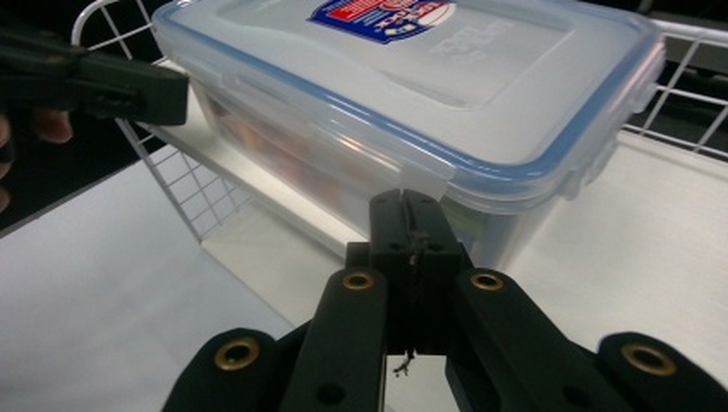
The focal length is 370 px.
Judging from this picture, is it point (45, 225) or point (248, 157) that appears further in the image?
point (45, 225)

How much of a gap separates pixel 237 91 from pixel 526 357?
14.6cm

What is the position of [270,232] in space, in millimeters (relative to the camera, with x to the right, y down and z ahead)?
(-101, 30, 408)

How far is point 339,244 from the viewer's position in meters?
0.163

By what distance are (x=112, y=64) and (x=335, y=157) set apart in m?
0.108

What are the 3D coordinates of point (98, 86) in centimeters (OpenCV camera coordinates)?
(-11.3, -5.1, 15.9)

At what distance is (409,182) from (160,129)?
0.607 feet

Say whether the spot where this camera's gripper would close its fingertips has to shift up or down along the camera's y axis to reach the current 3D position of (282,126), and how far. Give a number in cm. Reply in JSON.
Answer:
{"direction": "up", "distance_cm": 3.9}

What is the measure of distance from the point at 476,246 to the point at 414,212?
0.147 ft

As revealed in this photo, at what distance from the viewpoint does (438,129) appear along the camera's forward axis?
0.107 meters

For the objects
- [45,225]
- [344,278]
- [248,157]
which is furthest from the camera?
[45,225]

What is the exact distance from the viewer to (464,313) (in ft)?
0.222

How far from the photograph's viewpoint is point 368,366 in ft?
0.170

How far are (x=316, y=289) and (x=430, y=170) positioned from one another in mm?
281

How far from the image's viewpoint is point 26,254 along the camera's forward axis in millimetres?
427

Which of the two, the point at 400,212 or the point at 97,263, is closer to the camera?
the point at 400,212

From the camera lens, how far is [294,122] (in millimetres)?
145

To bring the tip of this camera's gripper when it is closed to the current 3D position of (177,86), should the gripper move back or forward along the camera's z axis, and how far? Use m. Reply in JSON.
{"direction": "forward", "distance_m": 0.054}

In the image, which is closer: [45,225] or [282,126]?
[282,126]

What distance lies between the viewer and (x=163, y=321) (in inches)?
14.18

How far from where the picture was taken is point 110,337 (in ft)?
1.158

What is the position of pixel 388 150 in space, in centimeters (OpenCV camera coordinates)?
(0.7, -1.6, 10.6)

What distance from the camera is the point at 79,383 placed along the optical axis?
32.5cm

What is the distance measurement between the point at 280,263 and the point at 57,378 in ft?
0.711

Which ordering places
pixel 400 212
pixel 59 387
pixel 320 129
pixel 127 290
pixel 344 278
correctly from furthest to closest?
pixel 127 290 → pixel 59 387 → pixel 320 129 → pixel 400 212 → pixel 344 278

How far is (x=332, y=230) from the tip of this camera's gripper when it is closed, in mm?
59

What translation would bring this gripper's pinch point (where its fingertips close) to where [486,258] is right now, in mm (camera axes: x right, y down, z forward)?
(35, 12, 20)
